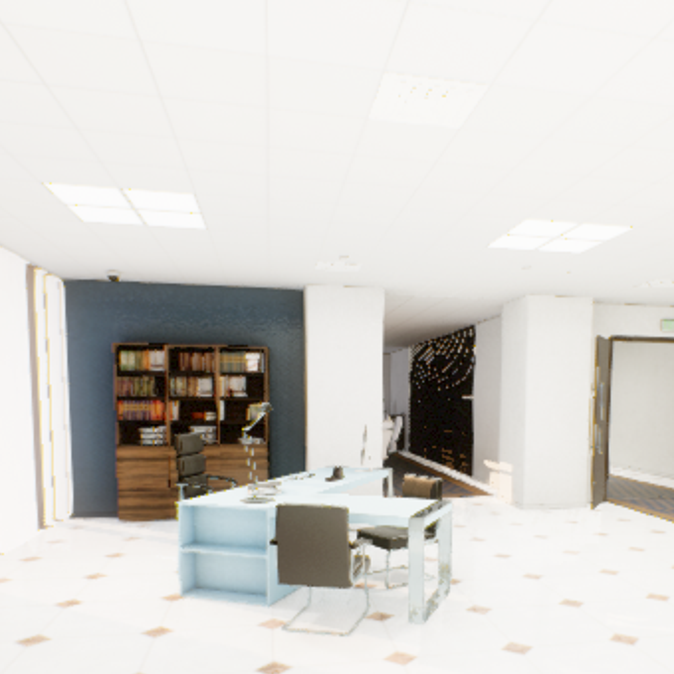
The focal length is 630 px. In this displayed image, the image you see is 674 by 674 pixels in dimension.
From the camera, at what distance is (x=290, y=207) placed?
16.9ft

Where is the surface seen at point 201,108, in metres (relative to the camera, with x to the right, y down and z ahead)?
(-0.64, -1.09, 3.55)

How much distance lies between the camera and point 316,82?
3201 mm

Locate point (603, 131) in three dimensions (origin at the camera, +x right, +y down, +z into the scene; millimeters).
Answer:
(1454, -1072, 3524)

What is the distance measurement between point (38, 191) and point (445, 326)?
884cm

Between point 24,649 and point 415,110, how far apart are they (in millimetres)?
3874

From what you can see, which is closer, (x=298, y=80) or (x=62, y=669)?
(x=298, y=80)

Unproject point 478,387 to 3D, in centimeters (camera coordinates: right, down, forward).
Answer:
(275, 101, 1192)

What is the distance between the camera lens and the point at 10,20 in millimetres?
2887

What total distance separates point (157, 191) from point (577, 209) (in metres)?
3.06

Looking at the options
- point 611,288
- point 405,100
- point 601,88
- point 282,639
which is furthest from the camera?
point 611,288

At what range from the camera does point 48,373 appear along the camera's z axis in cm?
857

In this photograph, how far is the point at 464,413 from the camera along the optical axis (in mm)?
12758

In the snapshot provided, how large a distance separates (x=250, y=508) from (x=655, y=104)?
11.8 ft

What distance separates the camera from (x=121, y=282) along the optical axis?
28.5 ft

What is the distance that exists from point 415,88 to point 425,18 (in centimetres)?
53

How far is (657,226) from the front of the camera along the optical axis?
17.2 feet

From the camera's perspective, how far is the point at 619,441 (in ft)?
45.3

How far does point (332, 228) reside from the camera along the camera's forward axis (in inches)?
226

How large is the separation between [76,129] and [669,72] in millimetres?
3022

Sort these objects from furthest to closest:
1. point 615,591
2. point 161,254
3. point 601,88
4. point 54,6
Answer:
point 161,254, point 615,591, point 601,88, point 54,6

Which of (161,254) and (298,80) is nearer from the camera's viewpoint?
(298,80)

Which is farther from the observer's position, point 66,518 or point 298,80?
point 66,518
